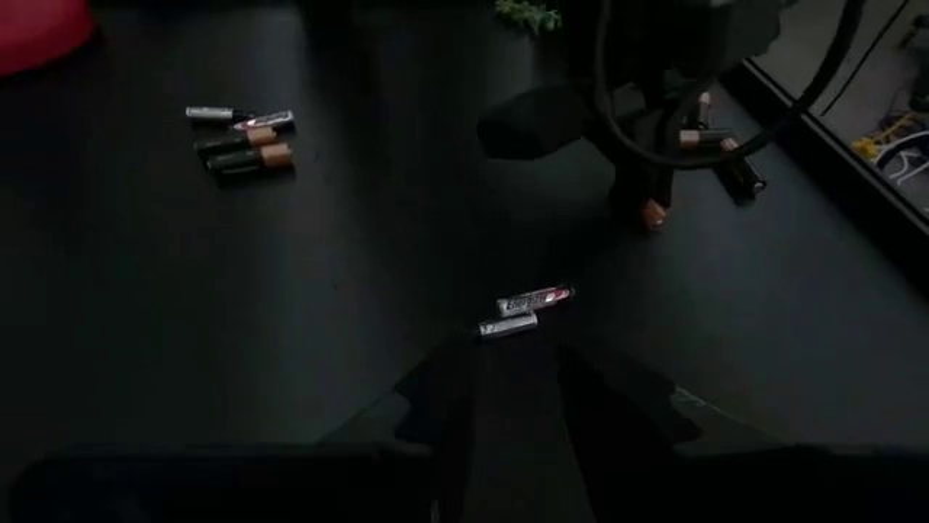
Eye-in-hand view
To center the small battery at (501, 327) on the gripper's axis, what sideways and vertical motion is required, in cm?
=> right: 0.6 cm and down: 6.1 cm
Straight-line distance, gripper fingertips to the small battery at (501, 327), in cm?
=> around 13.5 cm
